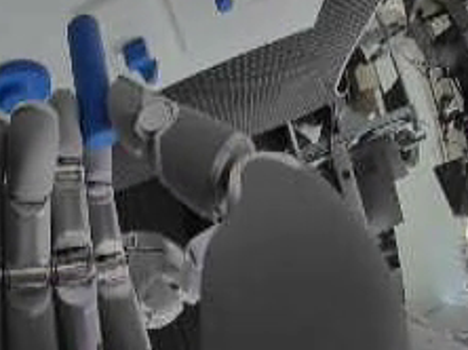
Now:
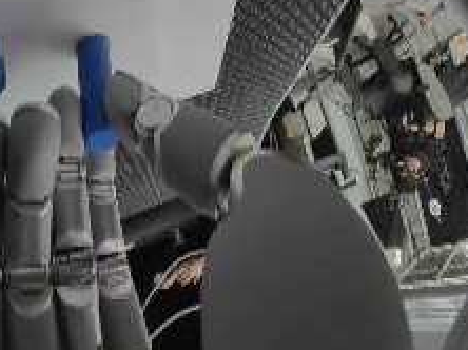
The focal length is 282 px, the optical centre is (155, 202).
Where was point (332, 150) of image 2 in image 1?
[403, 103]
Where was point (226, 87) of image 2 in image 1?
[321, 25]
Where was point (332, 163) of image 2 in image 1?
[402, 115]
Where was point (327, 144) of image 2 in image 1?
[399, 97]
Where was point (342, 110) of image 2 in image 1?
[414, 66]
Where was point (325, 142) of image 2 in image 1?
[397, 95]
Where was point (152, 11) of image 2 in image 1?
out of view
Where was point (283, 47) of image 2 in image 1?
[358, 0]
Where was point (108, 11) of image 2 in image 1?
out of view
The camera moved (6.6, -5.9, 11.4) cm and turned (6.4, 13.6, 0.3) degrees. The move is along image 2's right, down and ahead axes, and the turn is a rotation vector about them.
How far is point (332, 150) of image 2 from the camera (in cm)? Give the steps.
Match in image 1: (403, 103)
Lens distortion: too large to triangulate
Depth ≈ 120.3 cm
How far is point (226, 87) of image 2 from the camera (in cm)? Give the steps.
Match in image 1: (321, 25)
Lens distortion: too large to triangulate
Depth ≈ 24.8 cm
